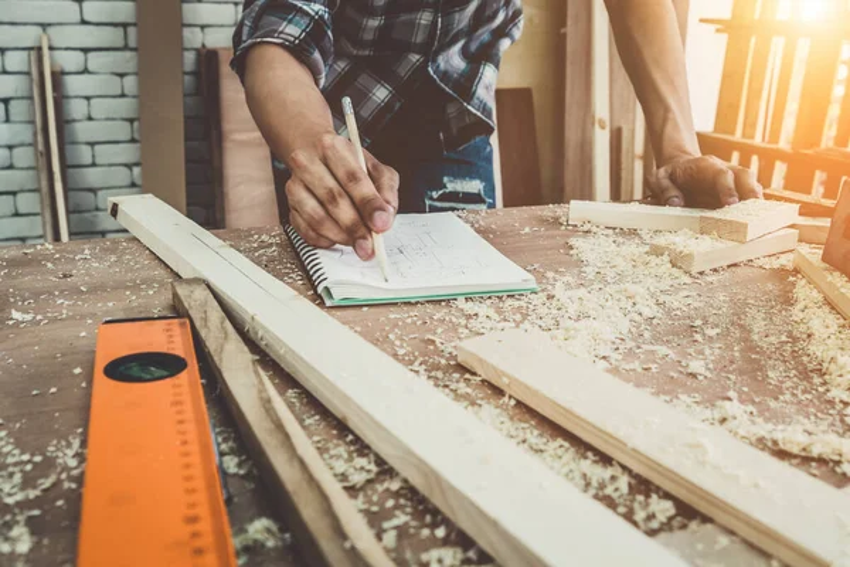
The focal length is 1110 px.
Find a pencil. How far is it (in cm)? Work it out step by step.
Location: (363, 165)
Endpoints: (346, 97), (387, 281)
Span in pixels = √((387 − 346)² + (281 − 97)²) = 189 px
Real span ≈ 15.7 cm
Depth = focal length × real span ÷ span in pixels = 1110 × 15.7 ÷ 189 = 92.2 cm
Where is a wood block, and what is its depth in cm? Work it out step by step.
Location: (720, 250)
Endpoints: (650, 253), (796, 243)
Span in pixels = √((796 − 650)² + (253 − 243)²) = 146 px
Real span ≈ 12.9 cm
Depth = focal length × real span ÷ span in pixels = 1110 × 12.9 ÷ 146 = 98.1 cm
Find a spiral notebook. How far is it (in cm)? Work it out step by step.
Location: (414, 264)
Endpoints: (306, 267), (527, 272)
Span in pixels = √((527 − 306)² + (272 − 267)²) = 221 px
Real span ≈ 18.5 cm
Depth = focal length × real span ÷ span in pixels = 1110 × 18.5 ÷ 221 = 92.9 cm
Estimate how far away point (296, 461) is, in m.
0.701
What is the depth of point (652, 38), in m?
1.221
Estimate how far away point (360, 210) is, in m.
0.931
